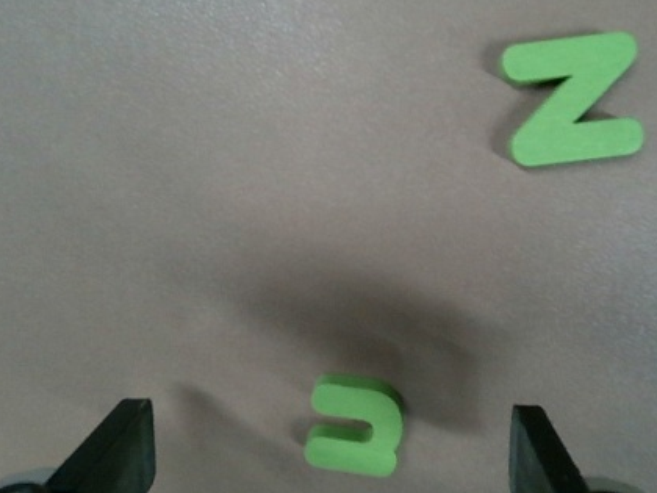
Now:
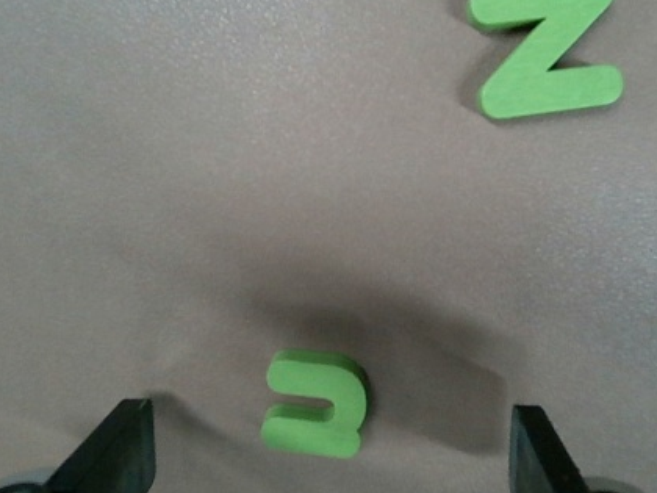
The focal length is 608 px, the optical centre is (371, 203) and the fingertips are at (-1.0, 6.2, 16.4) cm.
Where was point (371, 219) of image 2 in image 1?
[409, 255]
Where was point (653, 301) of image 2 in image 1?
out of view
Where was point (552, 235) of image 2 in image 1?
[577, 273]
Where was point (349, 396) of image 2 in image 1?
[387, 419]
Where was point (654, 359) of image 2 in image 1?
out of view
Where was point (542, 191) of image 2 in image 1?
[567, 232]
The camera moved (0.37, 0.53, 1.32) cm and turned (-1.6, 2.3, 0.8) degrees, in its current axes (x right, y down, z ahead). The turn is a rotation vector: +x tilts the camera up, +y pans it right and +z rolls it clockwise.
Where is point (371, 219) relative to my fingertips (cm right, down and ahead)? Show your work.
Match in image 1: (409, 255)
Lens distortion: small
Without the rotation = (409, 255) rotated by (1.6, -2.3, -0.8) degrees = (385, 237)
Parallax in y = 237 − 219 = 18 px
Pixels from centre = 237 − 203 = 34 px
Depth = (focal length × move down − pixels from centre × move ahead) / parallax = (608 × 0.53 − 34 × 1.32) / 18 = (322.24 − 44.88) / 18 = 277.36 / 18 = 15.4 cm
Right of the camera = (x − centre x) × depth / focal length = (371 − 371) × 15.4 / 608 = 0.0 cm
Down from the camera = (y − centre y) × depth / focal length = (219 − 203) × 15.4 / 608 = 0.4 cm
From the fingertips = (right, down, depth) − fingertips = (0.0, 0.4, 15.4) − (-1.0, 6.2, 16.4) = (1.0, -5.8, -1.0) cm
Between the fingers? no
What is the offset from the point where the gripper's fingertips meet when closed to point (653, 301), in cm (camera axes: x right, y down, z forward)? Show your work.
Match in image 1: out of view, so can't triangulate
Depth ≈ 14.8 cm
Right of the camera = (x − centre x) × depth / focal length = (653 − 371) × 14.8 / 608 = 6.9 cm
Down from the camera = (y − centre y) × depth / focal length = (301 − 203) × 14.8 / 608 = 2.4 cm
From the fingertips = (right, down, depth) − fingertips = (6.9, 2.4, 14.8) − (-1.0, 6.2, 16.4) = (7.9, -3.8, -1.6) cm
Between the fingers? no
